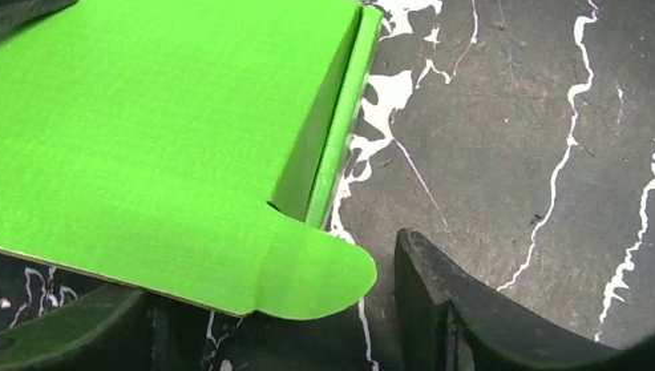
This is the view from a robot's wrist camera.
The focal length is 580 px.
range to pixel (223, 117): 13.2 centimeters
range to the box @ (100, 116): 13.0 centimeters
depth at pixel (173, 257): 11.0 centimeters
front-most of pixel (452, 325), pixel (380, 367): pixel (452, 325)
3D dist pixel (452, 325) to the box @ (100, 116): 8.9 centimeters
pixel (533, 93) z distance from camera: 18.0 centimeters
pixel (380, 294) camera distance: 17.0 centimeters
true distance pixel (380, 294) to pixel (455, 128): 5.6 centimeters
